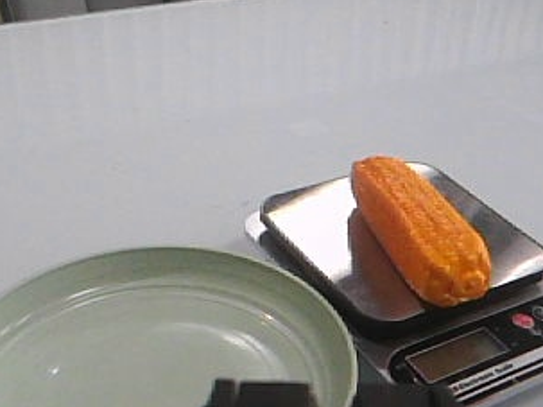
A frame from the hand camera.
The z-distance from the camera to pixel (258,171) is 26.3 in.
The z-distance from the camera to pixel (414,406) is 4.1 in.
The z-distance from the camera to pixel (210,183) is 25.6 in.
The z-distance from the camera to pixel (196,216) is 24.0 in.
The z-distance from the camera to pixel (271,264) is 19.8 in.
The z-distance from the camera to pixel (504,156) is 27.5 in.
